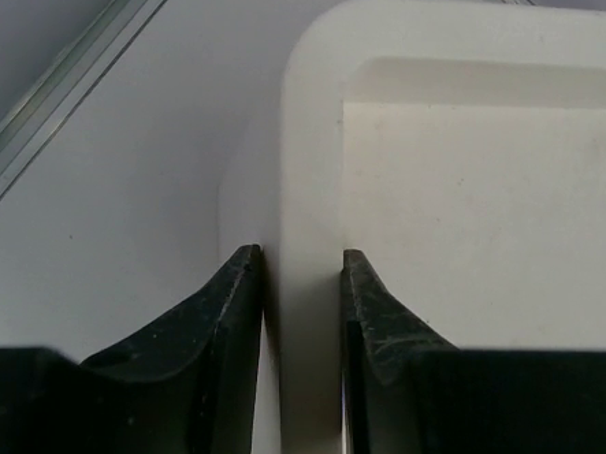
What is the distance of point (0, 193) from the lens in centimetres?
35.8

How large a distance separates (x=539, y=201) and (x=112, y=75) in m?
0.306

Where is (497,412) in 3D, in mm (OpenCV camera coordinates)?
(13, 13, 37)

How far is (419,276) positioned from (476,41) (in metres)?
0.071

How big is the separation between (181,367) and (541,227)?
0.133 meters

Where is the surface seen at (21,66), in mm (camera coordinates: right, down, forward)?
(-189, -108, 361)

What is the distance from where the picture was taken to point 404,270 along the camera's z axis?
16.2 centimetres

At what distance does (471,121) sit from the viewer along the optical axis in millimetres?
161

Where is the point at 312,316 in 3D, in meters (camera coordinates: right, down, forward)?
(0.002, 0.020, 0.121)

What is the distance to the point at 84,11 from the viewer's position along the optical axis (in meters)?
0.379

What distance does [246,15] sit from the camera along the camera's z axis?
39.1 centimetres

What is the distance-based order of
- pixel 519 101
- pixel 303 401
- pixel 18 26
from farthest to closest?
pixel 18 26 > pixel 519 101 > pixel 303 401

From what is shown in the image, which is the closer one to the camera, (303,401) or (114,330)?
(303,401)

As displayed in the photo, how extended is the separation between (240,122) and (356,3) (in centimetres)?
27.5

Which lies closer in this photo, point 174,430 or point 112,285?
point 174,430

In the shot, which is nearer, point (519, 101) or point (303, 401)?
point (303, 401)

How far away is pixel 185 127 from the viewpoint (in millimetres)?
380

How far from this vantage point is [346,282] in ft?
0.388

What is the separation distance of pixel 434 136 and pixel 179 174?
0.252 m

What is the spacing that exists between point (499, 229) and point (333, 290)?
0.071 m

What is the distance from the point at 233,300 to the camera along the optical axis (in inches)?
4.22

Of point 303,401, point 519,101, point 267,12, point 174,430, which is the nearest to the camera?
point 174,430

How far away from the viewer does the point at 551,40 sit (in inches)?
5.03
